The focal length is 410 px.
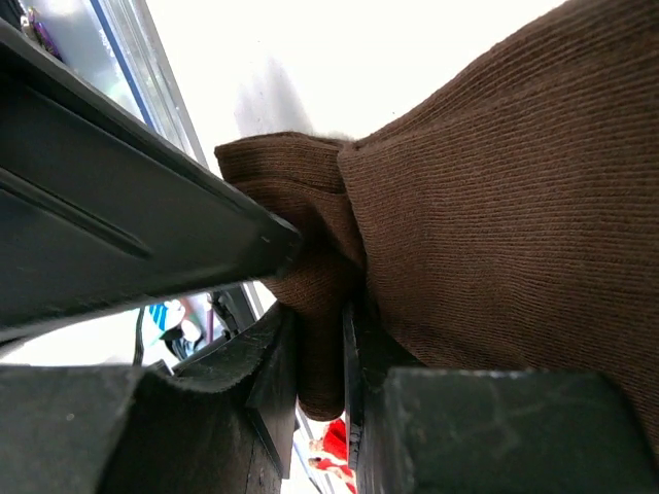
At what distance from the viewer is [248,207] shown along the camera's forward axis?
9.8cm

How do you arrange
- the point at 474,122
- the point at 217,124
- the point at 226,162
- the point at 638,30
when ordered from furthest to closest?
the point at 217,124 → the point at 226,162 → the point at 474,122 → the point at 638,30

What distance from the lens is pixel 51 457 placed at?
0.099ft

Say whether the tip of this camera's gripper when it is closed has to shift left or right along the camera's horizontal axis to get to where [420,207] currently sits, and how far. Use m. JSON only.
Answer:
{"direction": "right", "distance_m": 0.024}

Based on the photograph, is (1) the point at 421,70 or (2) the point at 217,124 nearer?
(1) the point at 421,70

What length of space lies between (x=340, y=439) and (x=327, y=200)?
0.205 metres

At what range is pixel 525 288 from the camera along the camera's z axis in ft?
0.257

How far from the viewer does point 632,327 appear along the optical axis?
0.065 metres

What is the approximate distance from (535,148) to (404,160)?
30 mm

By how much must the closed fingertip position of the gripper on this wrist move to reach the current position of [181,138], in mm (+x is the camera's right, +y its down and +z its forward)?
(-88, -82, 91)

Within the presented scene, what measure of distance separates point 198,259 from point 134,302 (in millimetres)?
16

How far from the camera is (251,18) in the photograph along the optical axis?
4.73 inches

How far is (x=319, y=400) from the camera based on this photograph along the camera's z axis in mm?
128

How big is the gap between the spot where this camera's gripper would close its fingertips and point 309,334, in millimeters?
28

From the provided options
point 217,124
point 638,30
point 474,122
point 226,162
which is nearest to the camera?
point 638,30

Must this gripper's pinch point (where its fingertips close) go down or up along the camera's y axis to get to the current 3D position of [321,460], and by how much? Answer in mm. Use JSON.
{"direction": "down", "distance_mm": 140}

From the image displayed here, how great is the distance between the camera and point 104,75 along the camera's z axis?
0.945ft

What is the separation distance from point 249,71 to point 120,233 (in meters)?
0.077

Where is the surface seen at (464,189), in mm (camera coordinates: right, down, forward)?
(25, -11, 80)

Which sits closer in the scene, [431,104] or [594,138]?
[594,138]

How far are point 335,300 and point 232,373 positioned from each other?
51mm

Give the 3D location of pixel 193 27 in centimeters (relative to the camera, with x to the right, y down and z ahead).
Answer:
(-5.6, -8.4, 15.4)

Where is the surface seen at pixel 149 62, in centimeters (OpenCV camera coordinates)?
(-10.1, -9.8, 21.5)

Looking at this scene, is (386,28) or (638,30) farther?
(386,28)

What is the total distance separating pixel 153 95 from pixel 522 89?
233 millimetres

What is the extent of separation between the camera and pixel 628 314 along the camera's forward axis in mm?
64

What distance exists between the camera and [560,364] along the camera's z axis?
0.262 feet
